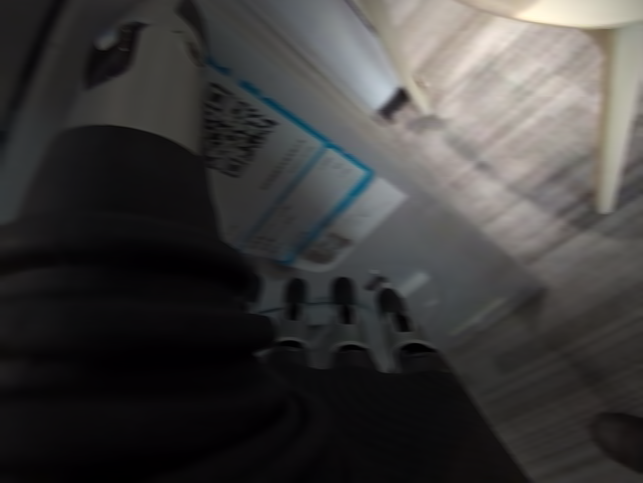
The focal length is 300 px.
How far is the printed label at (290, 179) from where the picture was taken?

16.0 cm

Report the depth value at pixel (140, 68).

7.6 cm

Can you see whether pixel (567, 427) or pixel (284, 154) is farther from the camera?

pixel (567, 427)

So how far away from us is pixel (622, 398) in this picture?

54.4 cm

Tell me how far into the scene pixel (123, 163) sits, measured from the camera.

6.5 cm

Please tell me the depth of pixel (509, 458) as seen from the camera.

8.8 cm

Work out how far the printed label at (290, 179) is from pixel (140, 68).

9.1 cm

